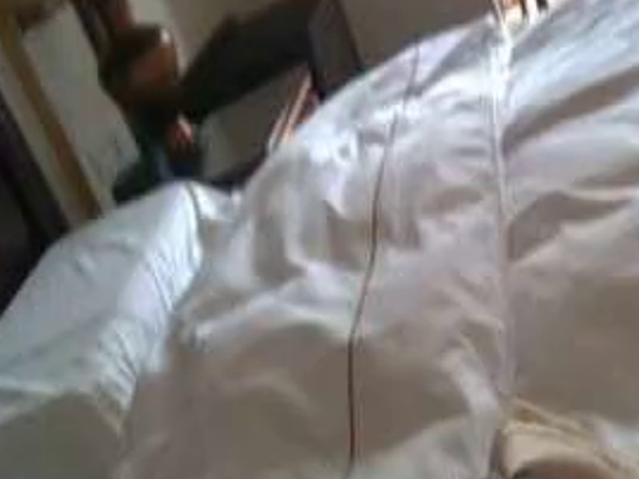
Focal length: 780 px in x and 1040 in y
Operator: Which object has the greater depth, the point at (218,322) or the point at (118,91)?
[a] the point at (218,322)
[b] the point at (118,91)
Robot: [b]
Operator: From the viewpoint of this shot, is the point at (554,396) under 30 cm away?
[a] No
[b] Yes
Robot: [a]
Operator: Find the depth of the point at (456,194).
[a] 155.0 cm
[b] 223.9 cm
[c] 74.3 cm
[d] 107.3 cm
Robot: [d]
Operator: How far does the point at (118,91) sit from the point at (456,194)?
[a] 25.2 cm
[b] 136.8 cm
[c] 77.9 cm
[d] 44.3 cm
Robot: [b]
